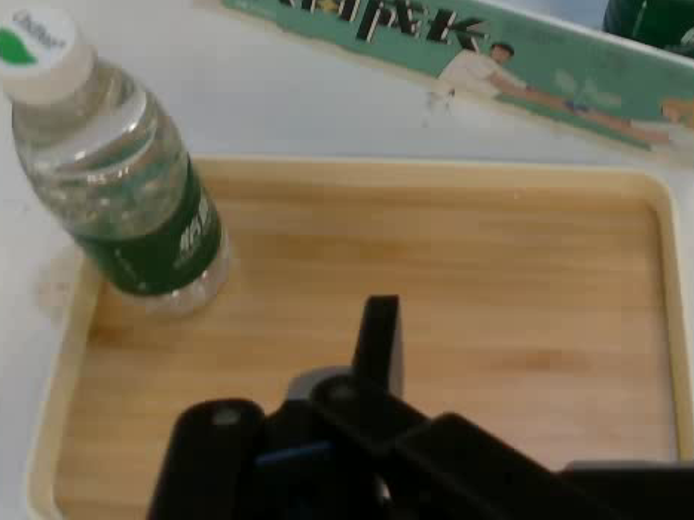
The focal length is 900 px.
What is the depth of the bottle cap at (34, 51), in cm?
29.4
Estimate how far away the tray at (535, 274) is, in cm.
44.4
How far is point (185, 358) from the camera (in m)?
0.448
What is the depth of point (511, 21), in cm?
45.7
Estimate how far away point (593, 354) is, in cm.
44.3
